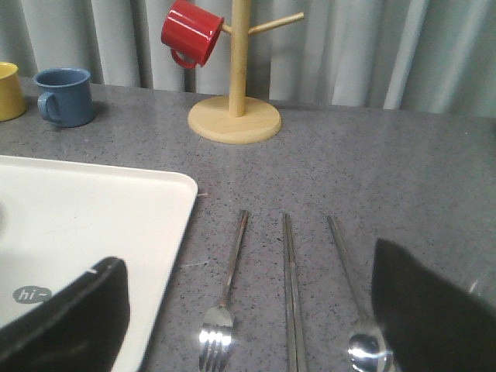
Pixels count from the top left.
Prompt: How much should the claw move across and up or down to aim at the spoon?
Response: Right 9 cm; down 16 cm.

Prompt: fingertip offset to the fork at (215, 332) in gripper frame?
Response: Left 3 cm; down 15 cm; forward 15 cm.

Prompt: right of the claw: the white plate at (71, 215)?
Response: No.

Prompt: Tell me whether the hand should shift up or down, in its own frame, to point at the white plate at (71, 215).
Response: Down.

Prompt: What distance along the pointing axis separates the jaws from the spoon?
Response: 14 cm.

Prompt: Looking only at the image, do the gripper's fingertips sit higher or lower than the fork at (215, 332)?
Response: Higher.

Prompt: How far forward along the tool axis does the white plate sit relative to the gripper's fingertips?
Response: 27 cm.

